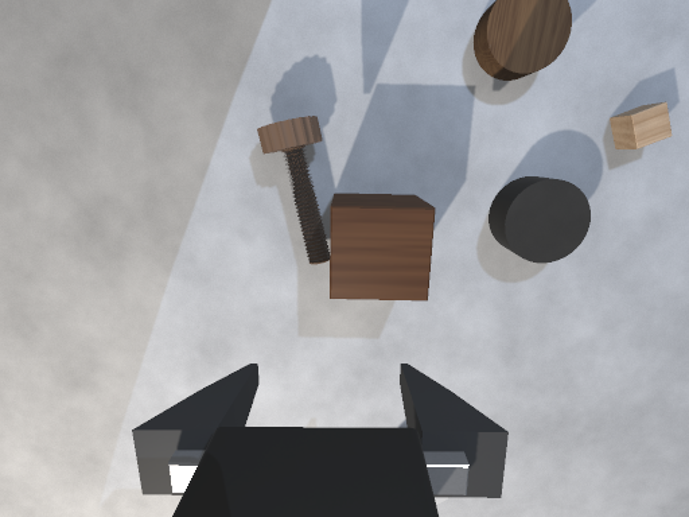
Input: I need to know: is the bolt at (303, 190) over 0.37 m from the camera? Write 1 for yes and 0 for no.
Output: 0
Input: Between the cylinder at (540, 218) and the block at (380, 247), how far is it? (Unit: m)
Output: approx. 0.111 m
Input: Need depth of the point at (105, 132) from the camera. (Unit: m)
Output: approx. 0.262 m
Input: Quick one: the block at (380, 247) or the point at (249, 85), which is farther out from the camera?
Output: the point at (249, 85)
